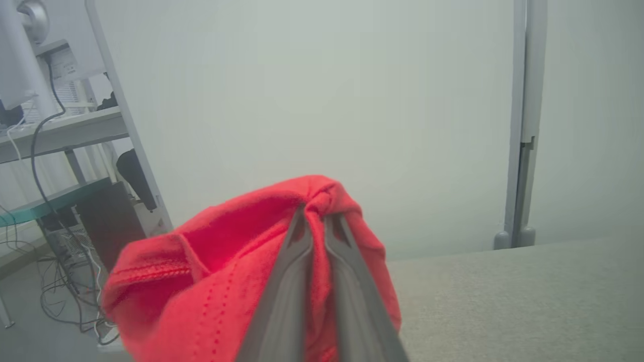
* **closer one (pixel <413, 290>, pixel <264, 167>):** pixel <413, 290>
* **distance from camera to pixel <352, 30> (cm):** 56.7
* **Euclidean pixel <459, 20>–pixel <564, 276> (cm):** 56.4
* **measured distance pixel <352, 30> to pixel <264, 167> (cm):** 40.1
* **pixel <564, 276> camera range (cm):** 34.5
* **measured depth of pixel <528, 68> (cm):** 57.8
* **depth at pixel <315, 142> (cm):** 65.0
